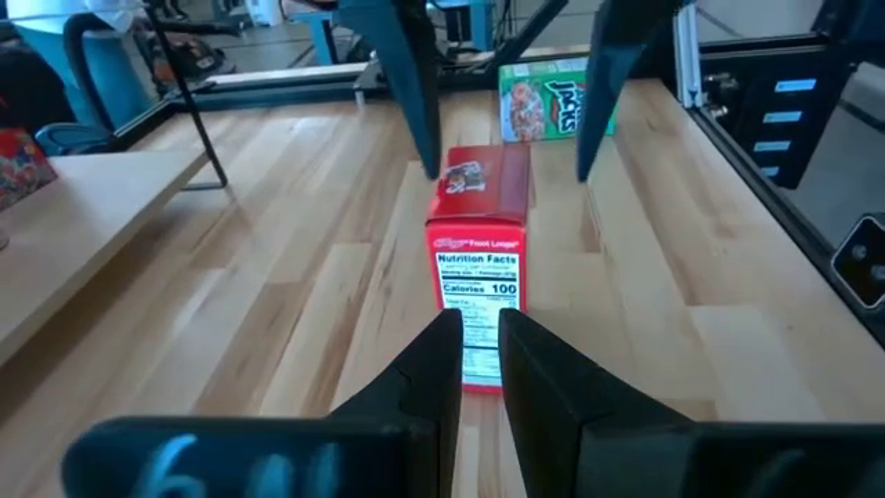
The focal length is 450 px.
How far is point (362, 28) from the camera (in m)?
0.17
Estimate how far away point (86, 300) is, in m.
0.36
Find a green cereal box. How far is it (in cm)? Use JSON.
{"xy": [539, 85], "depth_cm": 45.6}
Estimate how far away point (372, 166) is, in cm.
49.2
